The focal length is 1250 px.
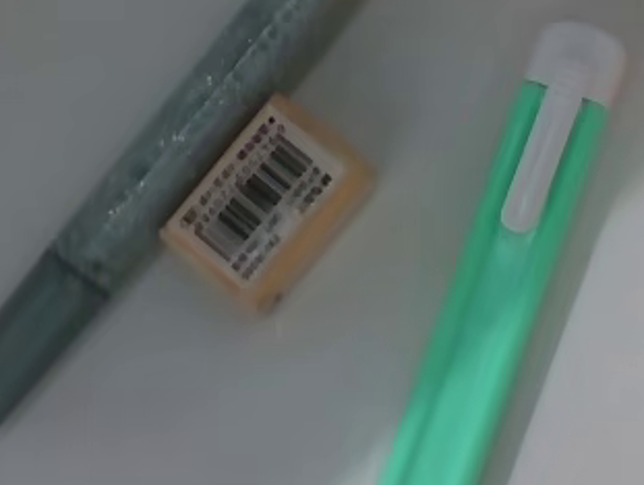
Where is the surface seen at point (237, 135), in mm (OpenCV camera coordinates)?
(-15, -19, 218)

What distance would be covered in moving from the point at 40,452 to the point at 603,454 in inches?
3.78

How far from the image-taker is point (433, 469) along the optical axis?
0.671 feet

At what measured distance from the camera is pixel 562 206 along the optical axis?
209 millimetres

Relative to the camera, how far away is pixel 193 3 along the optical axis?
0.759 feet

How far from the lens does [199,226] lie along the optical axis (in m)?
0.211

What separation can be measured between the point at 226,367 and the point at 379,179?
0.042 m

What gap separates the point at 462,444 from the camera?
8.01 inches

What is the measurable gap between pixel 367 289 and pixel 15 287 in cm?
6.3

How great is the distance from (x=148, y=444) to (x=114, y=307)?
25 millimetres

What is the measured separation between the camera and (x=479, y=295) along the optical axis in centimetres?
20.8

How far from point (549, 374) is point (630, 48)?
0.193 ft

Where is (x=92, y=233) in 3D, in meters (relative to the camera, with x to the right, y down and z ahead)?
(-0.039, -0.002, 0.215)

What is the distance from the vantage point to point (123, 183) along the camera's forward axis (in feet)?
0.713

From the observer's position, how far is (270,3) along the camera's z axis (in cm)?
22.4

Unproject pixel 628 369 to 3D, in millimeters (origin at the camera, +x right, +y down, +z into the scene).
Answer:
(51, 21, 208)

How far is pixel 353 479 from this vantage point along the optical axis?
211 mm

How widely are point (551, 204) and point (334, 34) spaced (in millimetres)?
51
